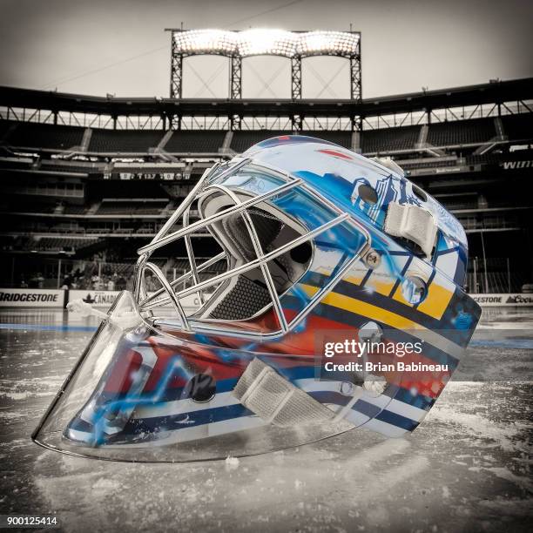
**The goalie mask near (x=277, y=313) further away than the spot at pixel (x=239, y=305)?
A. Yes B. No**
B

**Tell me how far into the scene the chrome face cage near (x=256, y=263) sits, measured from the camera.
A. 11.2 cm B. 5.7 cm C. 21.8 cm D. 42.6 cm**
D

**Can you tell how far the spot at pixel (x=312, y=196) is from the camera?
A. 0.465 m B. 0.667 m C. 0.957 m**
A

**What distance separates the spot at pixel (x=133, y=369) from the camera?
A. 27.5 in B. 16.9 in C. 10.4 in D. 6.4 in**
B

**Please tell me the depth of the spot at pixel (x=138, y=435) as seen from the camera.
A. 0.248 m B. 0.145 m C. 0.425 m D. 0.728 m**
C

